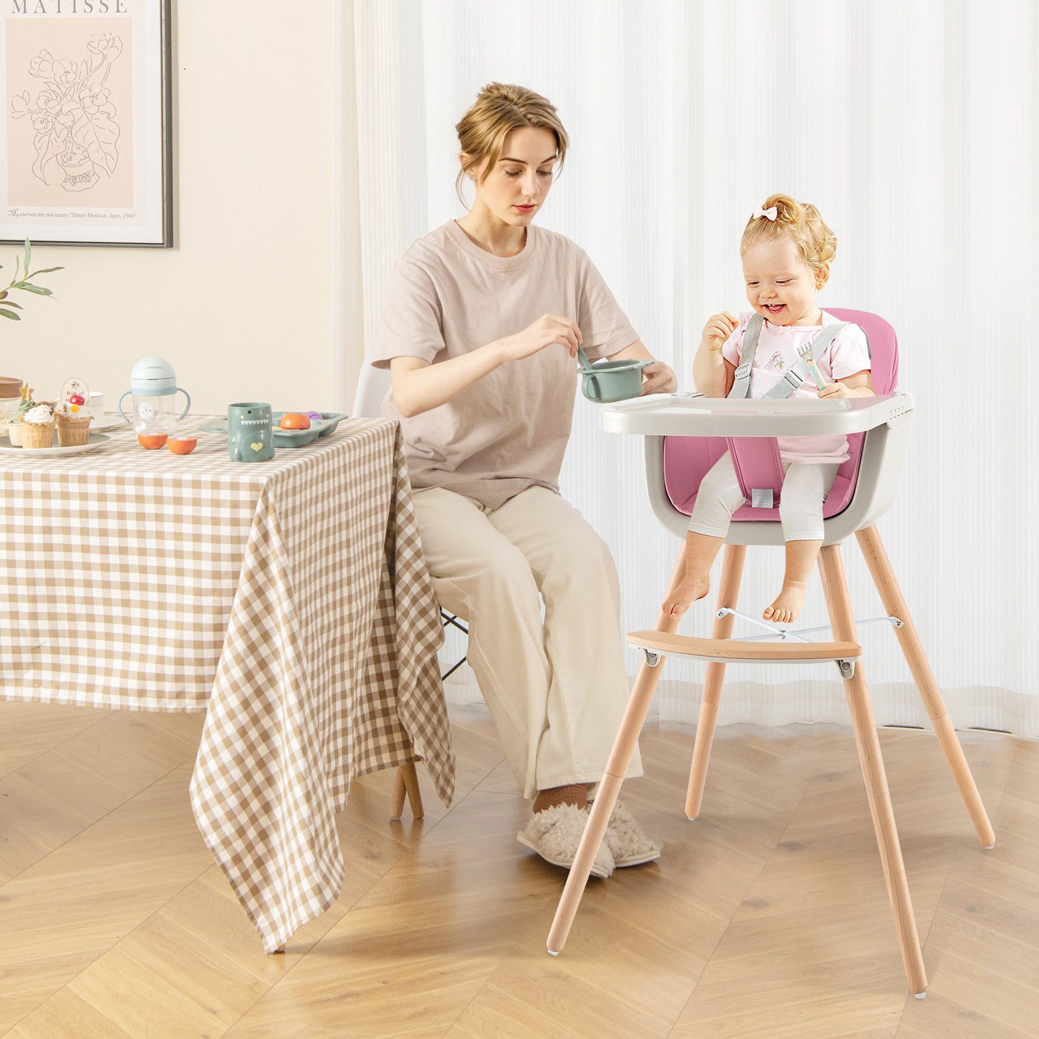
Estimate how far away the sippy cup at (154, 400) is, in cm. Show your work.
Endpoints: (153, 356), (153, 433)
Actual size ≈ 12.6 cm
Size in pixels = 433 − 356 = 77 px
Focal length ≈ 1180 px
Depth = focal length × actual size ÷ size in pixels = 1180 × 12.6 ÷ 77 = 193.1 cm
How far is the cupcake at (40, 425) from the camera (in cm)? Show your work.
Endpoints: (39, 403), (39, 449)
Actual size ≈ 7.0 cm
Size in pixels = 449 − 403 = 46 px
Depth = focal length × actual size ÷ size in pixels = 1180 × 7.0 ÷ 46 = 179.6 cm
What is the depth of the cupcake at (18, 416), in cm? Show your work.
Endpoints: (30, 387), (10, 445)
Actual size ≈ 9.5 cm
Size in pixels = √((30 − 10)² + (445 − 387)²) = 61 px
Depth = focal length × actual size ÷ size in pixels = 1180 × 9.5 ÷ 61 = 183.8 cm
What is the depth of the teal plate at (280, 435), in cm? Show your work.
Endpoints: (199, 429), (335, 429)
Actual size ≈ 21.8 cm
Size in pixels = 335 − 199 = 136 px
Depth = focal length × actual size ÷ size in pixels = 1180 × 21.8 ÷ 136 = 189.1 cm
